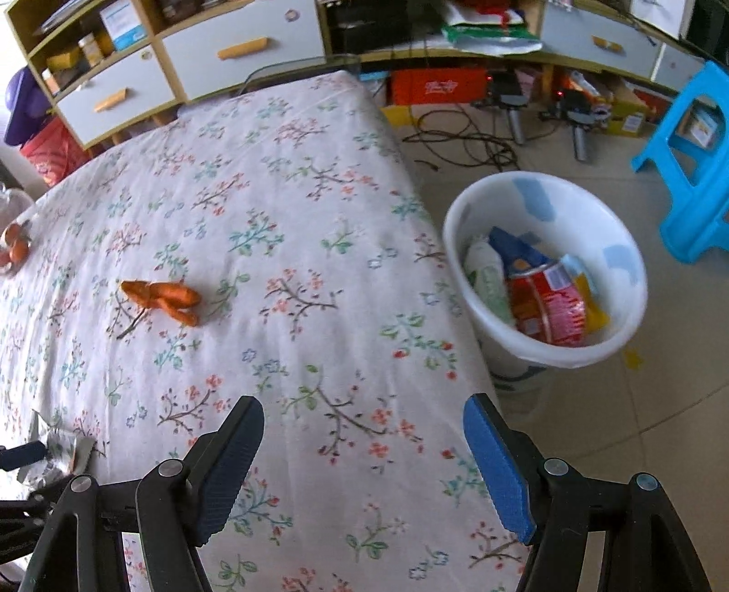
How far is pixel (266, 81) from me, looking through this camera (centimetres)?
49.1 cm

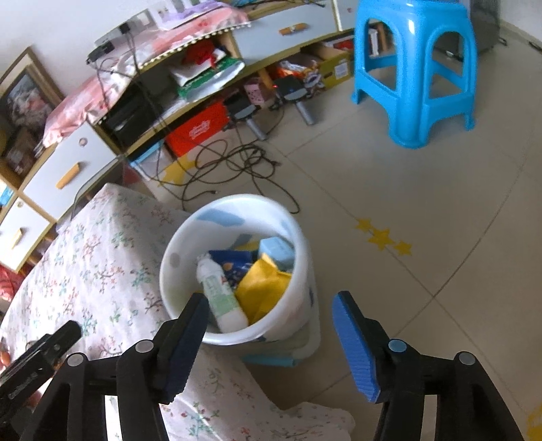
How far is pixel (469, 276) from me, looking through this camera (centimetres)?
40.3 cm

